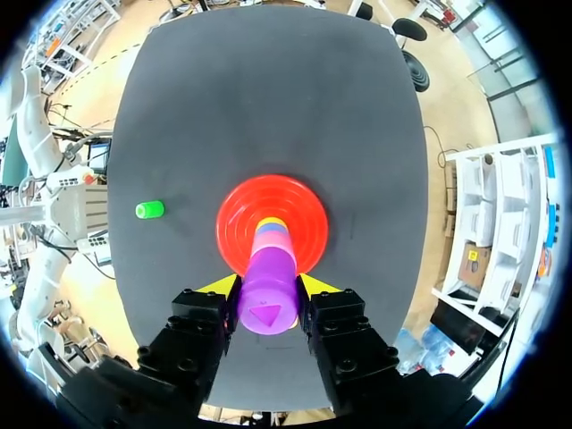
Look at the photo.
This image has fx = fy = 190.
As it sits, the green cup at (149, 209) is 5 cm tall.
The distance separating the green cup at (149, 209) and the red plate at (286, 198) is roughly 22 cm.
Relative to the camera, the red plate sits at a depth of 27 cm.
